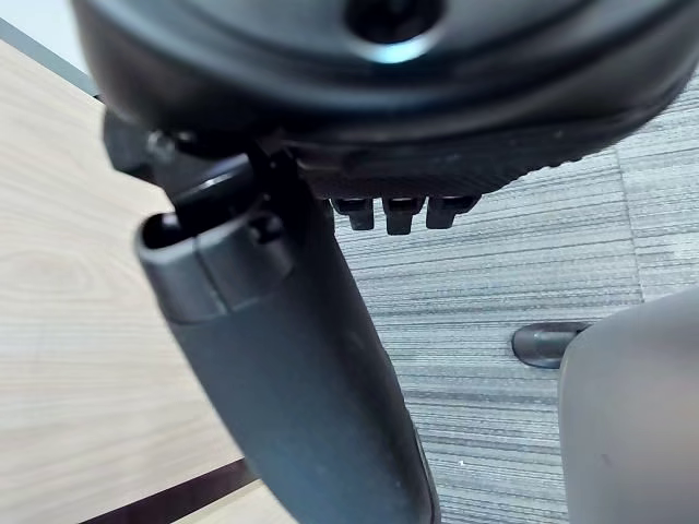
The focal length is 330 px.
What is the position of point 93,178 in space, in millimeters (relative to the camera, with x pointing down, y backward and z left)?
(-95, -356, 286)

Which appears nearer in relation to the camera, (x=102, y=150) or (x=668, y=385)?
(x=668, y=385)

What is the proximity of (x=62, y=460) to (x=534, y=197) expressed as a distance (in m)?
0.725

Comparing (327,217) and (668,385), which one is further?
(668,385)

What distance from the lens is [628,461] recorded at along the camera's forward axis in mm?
161

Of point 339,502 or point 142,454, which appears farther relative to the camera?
point 142,454

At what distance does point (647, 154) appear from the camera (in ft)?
1.734

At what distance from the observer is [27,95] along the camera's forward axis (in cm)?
30.3

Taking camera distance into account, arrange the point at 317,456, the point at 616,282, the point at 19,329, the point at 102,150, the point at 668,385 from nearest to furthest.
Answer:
the point at 317,456, the point at 668,385, the point at 19,329, the point at 102,150, the point at 616,282

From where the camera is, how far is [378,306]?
0.659 metres

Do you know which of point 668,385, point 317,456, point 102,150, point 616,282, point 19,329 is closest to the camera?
point 317,456

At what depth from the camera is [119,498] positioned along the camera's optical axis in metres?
0.358

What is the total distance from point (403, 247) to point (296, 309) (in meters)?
0.619

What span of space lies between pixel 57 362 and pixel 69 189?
0.173 meters

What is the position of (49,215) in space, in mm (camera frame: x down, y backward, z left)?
(-49, -318, 299)

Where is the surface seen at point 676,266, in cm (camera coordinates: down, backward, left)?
(0.1, -48.6, -47.4)

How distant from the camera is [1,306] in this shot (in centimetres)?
28.0

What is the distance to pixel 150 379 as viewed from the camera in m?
0.400

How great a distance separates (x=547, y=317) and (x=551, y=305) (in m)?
0.020

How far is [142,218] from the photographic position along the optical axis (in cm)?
40.3

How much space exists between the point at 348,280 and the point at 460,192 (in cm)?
3.3

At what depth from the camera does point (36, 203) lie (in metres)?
0.309

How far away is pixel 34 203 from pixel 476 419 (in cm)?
64.3
